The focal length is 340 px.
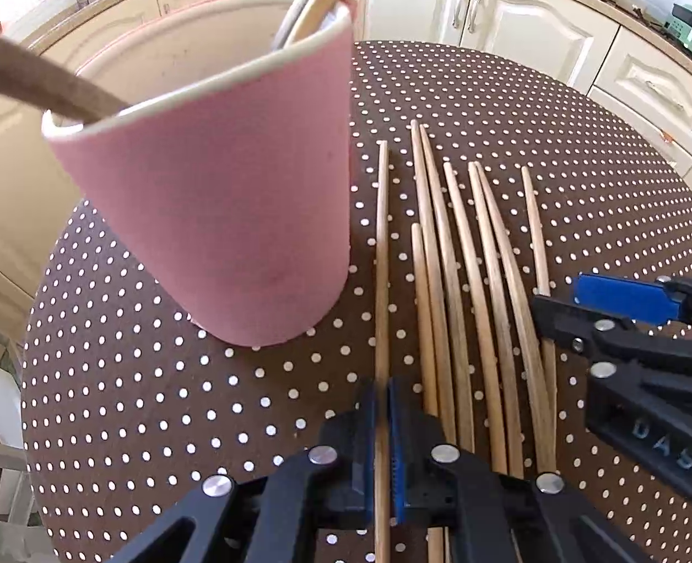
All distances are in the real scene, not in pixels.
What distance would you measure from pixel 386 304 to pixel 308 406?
0.173 feet

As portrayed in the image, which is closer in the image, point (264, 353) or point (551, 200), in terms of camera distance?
point (264, 353)

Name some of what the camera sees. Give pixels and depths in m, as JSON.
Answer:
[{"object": "round brown polka-dot table", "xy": [155, 386], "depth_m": 0.126}]

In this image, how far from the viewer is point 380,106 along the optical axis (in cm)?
21.4

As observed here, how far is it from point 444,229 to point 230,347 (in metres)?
0.113

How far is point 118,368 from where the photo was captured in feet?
0.426

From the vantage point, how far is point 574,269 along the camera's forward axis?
0.510 feet

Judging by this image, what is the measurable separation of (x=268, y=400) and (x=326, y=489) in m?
0.060

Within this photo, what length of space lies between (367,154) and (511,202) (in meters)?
0.089

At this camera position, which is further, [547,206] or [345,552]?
[547,206]

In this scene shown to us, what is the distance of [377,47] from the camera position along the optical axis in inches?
10.34

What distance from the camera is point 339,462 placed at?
0.076 m

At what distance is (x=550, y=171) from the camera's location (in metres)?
0.190

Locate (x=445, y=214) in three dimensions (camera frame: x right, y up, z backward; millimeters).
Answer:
(50, 35, -166)

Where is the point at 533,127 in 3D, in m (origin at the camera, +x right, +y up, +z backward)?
(0.142, 0.123, -0.215)

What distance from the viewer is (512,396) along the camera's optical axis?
0.403ft

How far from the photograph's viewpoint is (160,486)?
0.107 m

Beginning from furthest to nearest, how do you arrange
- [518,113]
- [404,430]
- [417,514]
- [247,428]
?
[518,113] → [247,428] → [404,430] → [417,514]
